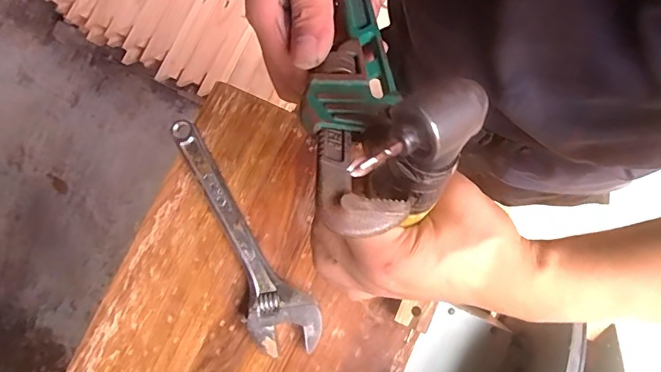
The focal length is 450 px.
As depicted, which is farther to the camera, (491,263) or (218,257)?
(218,257)

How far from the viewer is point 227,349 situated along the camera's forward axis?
0.509 m

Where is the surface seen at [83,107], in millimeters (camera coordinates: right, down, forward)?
(-752, -244, 1478)

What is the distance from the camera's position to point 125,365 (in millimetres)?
524

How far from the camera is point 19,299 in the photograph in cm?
140.8

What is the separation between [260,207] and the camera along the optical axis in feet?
1.692

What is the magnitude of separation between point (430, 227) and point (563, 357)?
16.61 inches

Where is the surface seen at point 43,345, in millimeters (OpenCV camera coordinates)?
(-789, 439, 1394)

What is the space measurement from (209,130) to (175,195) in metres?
0.081

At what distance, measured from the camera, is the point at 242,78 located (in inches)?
45.49

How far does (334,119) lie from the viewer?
248 millimetres

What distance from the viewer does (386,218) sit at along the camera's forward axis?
9.03 inches

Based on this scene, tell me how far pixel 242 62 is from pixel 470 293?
3.309ft

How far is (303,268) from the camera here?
19.94 inches

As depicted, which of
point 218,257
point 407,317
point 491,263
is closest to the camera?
point 491,263

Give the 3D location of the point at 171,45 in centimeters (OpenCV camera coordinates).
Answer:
(-40.1, -36.1, 119.2)

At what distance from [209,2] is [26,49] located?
717mm

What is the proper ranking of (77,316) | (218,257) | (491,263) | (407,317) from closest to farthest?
1. (491,263)
2. (407,317)
3. (218,257)
4. (77,316)

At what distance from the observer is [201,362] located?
0.512 m

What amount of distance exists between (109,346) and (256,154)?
25.5cm

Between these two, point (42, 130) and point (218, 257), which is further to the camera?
point (42, 130)

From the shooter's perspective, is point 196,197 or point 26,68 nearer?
point 196,197

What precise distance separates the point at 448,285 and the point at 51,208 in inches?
58.23
